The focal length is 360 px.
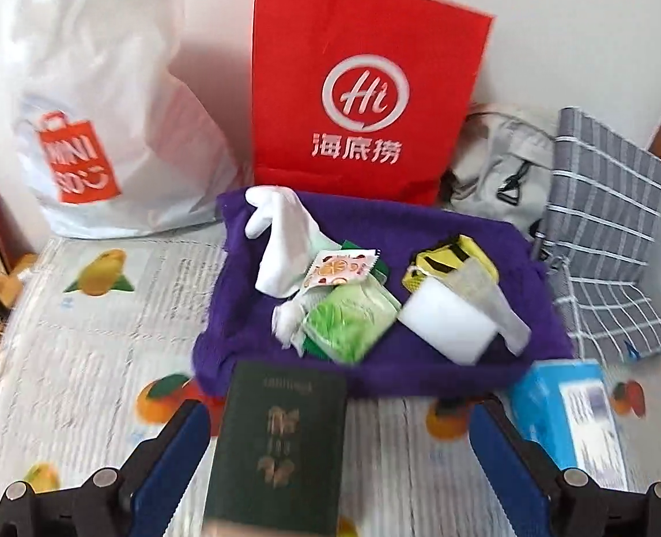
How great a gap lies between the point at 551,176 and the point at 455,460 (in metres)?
0.335

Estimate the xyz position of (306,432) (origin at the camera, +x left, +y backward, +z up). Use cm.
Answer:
(1.5, -19.8, -9.9)

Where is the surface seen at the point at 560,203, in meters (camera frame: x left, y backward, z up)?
(-0.262, -0.342, 0.083)

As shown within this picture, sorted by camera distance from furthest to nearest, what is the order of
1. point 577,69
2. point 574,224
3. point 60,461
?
point 577,69 > point 574,224 > point 60,461

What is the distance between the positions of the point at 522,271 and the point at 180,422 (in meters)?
0.392

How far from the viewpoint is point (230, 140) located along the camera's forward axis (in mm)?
440

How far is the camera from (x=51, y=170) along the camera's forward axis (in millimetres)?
267

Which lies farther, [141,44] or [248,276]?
[248,276]

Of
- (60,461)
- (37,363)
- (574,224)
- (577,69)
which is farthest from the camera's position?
(577,69)

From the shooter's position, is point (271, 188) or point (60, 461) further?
point (271, 188)

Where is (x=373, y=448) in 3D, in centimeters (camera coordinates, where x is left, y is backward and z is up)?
(-3.3, -25.3, -14.1)

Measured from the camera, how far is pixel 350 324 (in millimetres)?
280

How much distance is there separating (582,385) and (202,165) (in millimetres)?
423

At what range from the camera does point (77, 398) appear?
239 millimetres

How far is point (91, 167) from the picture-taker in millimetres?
263

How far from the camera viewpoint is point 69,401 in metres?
0.235

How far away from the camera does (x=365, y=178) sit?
40.3 centimetres

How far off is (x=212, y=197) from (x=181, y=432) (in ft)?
1.074

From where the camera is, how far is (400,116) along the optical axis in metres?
0.344

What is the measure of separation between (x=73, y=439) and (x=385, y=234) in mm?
387

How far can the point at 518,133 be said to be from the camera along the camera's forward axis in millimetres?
369

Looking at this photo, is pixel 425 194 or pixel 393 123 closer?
pixel 393 123

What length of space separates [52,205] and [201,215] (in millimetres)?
192
